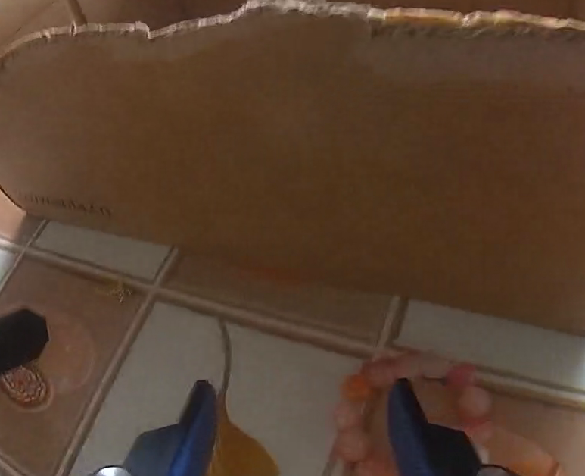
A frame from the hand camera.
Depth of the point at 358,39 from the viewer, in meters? About 0.086 m.
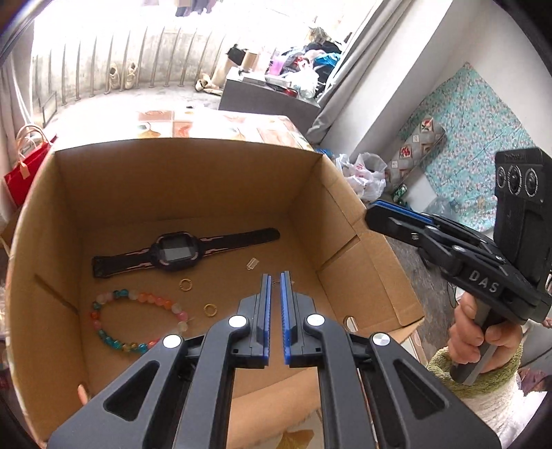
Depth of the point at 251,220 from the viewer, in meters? About 0.282 m.
